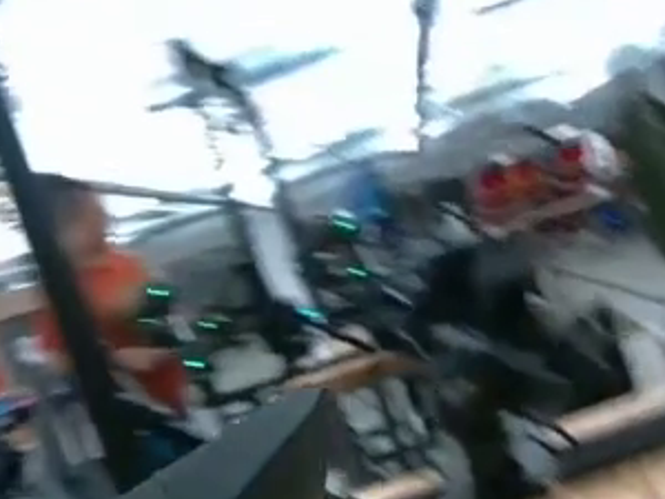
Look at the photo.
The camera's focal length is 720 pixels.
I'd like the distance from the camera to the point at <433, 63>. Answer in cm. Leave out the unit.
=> 500.0
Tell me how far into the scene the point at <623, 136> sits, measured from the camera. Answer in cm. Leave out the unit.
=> 60.9
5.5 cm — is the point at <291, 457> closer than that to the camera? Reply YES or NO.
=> NO.
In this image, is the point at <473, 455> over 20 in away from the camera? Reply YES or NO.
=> YES.
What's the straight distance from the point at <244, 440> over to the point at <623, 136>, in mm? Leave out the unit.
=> 605
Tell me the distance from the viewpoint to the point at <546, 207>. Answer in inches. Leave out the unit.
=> 200.2
